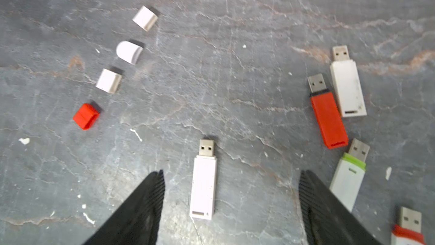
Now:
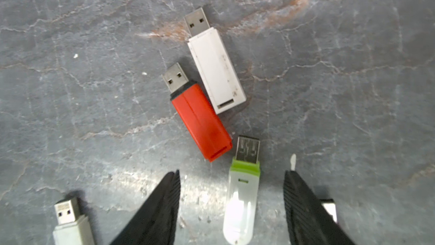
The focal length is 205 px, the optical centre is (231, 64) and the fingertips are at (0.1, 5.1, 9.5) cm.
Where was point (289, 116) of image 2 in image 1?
[391, 138]
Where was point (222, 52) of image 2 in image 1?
[357, 78]
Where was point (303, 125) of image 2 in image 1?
[401, 148]
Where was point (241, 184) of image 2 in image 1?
[350, 173]
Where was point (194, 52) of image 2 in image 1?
[335, 71]
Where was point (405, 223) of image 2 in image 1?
out of view
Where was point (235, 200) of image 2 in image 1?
[343, 184]
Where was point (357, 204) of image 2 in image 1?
out of view
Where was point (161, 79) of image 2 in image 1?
[302, 81]
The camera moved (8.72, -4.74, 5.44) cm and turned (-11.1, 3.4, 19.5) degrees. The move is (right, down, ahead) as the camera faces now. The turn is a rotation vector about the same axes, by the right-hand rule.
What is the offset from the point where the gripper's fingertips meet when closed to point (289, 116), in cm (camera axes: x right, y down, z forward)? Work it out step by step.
Same point in image 1: (391, 138)
Lens distortion: small
With the camera's turn undone = (391, 138) rotated by (11.1, -3.4, -19.5) degrees = (377, 43)
Shift in x = 377 - 289 = 88 px
Pixels from centre = 377 - 231 = 146 px
Depth = (focal length · move right - pixels from centre · move ahead) / shift = (205 · 8.72 - 146 · 5.44) / 88 = (1787.6 - 794.24) / 88 = 993.36 / 88 = 11.3 cm
Right of the camera ≈ 3.2 cm
Down from the camera ≈ 2.7 cm
Offset = (right, down, depth) - fingertips = (3.2, 2.7, 11.3) - (0.1, 5.1, 9.5) = (3.1, -2.4, 1.8) cm
Would closing now pinch that exact spot? no
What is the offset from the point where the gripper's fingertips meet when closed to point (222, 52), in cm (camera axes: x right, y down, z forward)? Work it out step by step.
Same point in image 1: (357, 78)
Lens distortion: small
With the camera's turn undone = (357, 78) rotated by (11.1, -3.4, -19.5) degrees = (335, -2)
Shift in x = 335 - 222 = 113 px
Pixels from centre = 335 - 231 = 104 px
Depth = (focal length · move right - pixels from centre · move ahead) / shift = (205 · 8.72 - 104 · 5.44) / 113 = (1787.6 - 565.76) / 113 = 1221.84 / 113 = 10.8 cm
Right of the camera = (x - centre x) · depth / focal length = (222 - 231) · 10.8 / 205 = -0.5 cm
Down from the camera = (y - centre y) · depth / focal length = (52 - 64) · 10.8 / 205 = -0.6 cm
Offset = (right, down, depth) - fingertips = (-0.5, -0.6, 10.8) - (0.1, 5.1, 9.5) = (-0.6, -5.7, 1.3) cm
Would closing now pinch that exact spot? no
